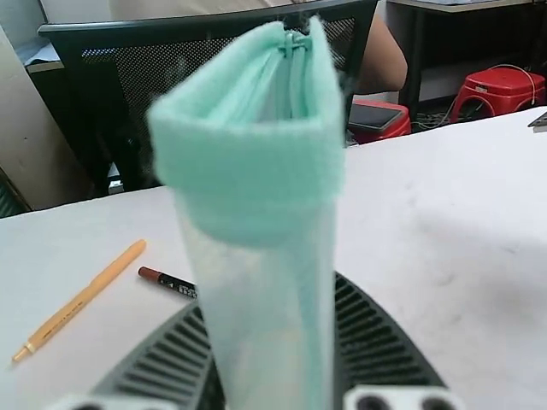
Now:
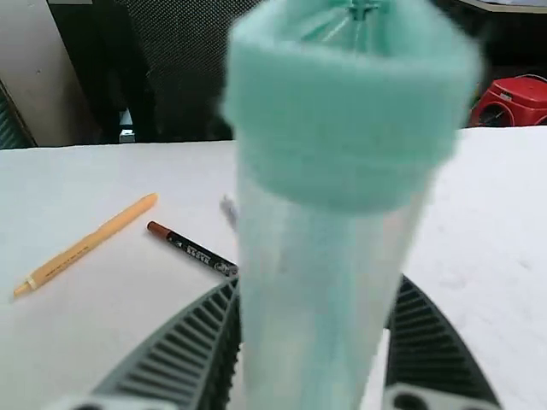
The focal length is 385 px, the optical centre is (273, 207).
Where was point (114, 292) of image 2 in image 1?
[111, 343]
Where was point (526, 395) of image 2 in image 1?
[529, 382]
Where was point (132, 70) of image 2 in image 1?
[111, 124]
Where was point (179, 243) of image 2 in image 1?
[171, 284]
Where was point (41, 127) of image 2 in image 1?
[34, 191]
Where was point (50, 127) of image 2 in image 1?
[44, 190]
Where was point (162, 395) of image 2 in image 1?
on the gripper
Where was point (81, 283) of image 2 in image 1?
[78, 339]
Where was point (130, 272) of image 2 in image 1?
[125, 320]
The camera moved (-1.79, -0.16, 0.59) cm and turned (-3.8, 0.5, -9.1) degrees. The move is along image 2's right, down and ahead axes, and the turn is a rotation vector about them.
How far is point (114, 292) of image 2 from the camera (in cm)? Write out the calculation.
Same point in image 1: (111, 343)
Lens distortion: small
Without the rotation = (111, 343) rotated by (3.8, -0.5, 9.1) degrees = (93, 289)
Shift in x = 93 - 114 = -21 px
Pixels from centre = 93 - 273 = -180 px
Depth = (focal length * move right - pixels from centre * move ahead) / shift = (385 * (-1.79) - (-180) * 0.59) / (-21) = (-689.15 - (-106.2)) / (-21) = -582.95 / (-21) = 27.8 cm
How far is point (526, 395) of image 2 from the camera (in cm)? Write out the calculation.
Same point in image 1: (529, 382)
Lens distortion: small
Without the rotation = (529, 382) rotated by (3.8, -0.5, 9.1) degrees = (489, 387)
Shift in x = 489 - 526 = -37 px
Pixels from centre = 489 - 273 = 216 px
Depth = (focal length * move right - pixels from centre * move ahead) / shift = (385 * (-1.79) - 216 * 0.59) / (-37) = (-689.15 - 127.44) / (-37) = -816.59 / (-37) = 22.1 cm
